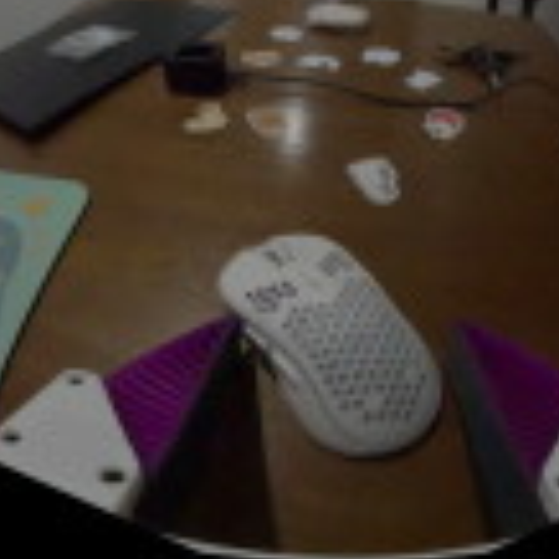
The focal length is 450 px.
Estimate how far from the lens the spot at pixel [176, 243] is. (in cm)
About 26.0 centimetres
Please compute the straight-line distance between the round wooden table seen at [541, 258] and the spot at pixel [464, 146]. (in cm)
About 11.8 centimetres
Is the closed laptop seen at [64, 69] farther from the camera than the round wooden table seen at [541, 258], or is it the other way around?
The closed laptop
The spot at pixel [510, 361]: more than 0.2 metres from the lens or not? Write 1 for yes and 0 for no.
0
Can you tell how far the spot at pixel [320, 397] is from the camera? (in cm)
About 16.6 centimetres
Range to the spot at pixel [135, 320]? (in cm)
About 22.8 centimetres
